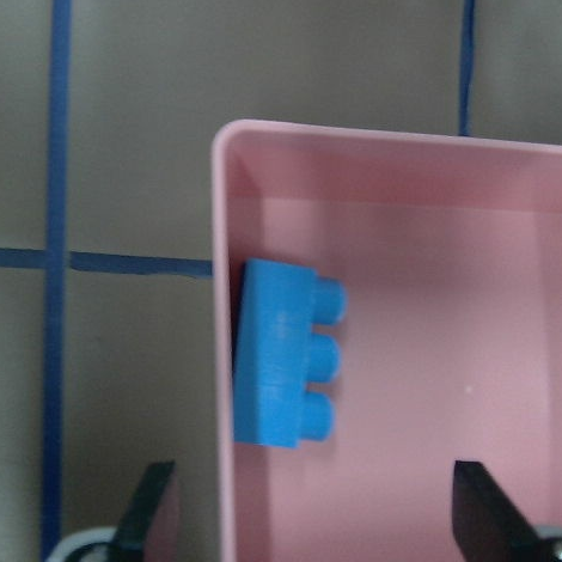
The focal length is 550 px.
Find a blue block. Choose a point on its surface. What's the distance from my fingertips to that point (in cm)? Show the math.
Where the fingertips would meet: at (318, 476), depth ≈ 16.0 cm
Blue block: at (281, 358), depth ≈ 28.8 cm
Forward = object depth - fingertip depth = 28.8 - 16.0 = 12.8 cm
Right of the fingertips ≈ -0.9 cm
Down from the fingertips ≈ -1.6 cm
Straight-line distance = sqrt(forward^2 + right^2 + down^2) = sqrt(12.8^2 + (-0.9)^2 + (-1.6)^2) = 12.9 cm
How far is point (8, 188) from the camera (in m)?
0.296
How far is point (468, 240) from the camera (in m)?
0.347
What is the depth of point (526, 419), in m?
0.351
